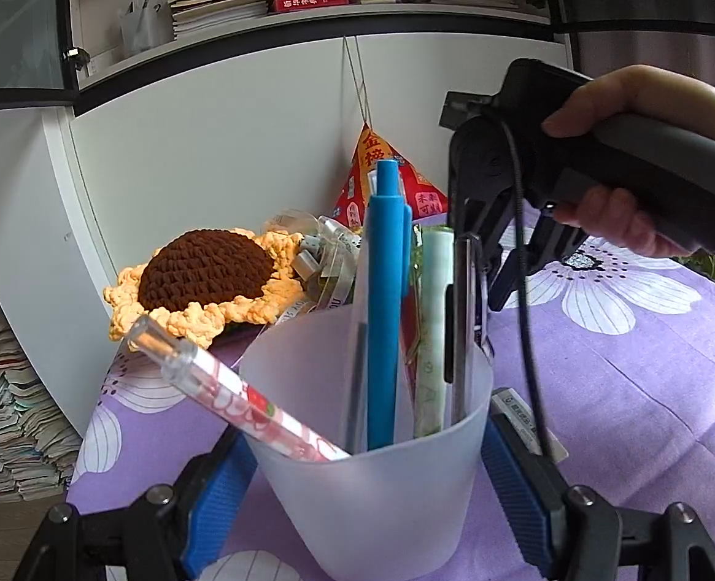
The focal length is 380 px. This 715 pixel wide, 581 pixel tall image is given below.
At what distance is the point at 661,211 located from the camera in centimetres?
10.4

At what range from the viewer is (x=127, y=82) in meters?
0.485

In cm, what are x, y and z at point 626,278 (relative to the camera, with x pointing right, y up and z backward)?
(25.3, 1.7, -29.0)

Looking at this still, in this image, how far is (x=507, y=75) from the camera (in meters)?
0.154

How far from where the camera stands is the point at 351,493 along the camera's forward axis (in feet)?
0.286

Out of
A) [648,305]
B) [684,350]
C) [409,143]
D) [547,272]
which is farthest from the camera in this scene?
[409,143]

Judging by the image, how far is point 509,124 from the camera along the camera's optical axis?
6.27 inches

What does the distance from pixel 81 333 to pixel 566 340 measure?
0.716m

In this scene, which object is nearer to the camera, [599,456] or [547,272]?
[599,456]

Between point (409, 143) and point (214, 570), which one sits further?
point (409, 143)

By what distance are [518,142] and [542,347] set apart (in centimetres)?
14.2

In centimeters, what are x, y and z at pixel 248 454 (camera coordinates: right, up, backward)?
(-3.3, -4.8, -10.2)

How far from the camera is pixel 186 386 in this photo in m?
0.064

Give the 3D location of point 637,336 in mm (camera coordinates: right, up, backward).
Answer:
(206, -30, -220)

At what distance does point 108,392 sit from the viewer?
0.883ft

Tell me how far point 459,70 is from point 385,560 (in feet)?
2.501

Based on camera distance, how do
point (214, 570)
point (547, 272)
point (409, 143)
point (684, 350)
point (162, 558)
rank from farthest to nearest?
point (409, 143) > point (547, 272) > point (684, 350) > point (214, 570) > point (162, 558)

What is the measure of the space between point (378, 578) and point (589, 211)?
0.585 ft

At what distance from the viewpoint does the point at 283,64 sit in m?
0.542

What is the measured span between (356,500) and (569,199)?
0.531 feet

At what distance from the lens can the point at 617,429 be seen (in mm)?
158

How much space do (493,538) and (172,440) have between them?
8.00 inches
